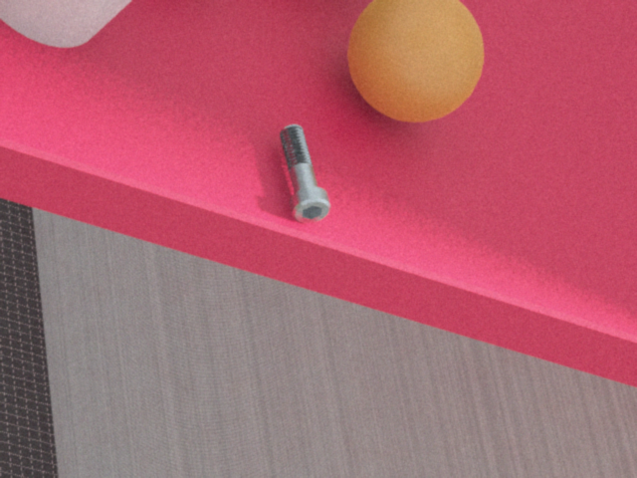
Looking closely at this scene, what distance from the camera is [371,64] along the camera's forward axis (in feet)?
3.575

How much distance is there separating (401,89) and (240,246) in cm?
10.2

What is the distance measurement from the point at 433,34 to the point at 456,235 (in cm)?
8.4

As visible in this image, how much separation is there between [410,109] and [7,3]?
0.181 metres

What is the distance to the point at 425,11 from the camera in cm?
108.7

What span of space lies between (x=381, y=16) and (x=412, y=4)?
0.014 m

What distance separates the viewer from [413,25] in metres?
1.083

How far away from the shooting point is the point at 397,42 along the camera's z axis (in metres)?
1.083

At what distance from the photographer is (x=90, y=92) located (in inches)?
40.16

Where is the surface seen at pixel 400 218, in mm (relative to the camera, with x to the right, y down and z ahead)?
(33, -8, 1085)

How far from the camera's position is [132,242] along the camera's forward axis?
192.0 centimetres

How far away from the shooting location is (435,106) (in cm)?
109.5

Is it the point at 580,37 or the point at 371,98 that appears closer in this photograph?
the point at 371,98

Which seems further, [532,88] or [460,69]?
[532,88]

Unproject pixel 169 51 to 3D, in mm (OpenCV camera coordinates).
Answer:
(-59, -75, 1064)

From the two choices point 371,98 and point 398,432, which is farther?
point 398,432

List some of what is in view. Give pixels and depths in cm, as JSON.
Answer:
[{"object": "ball", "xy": [415, 57], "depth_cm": 108.2}]

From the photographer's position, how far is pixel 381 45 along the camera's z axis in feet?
3.564
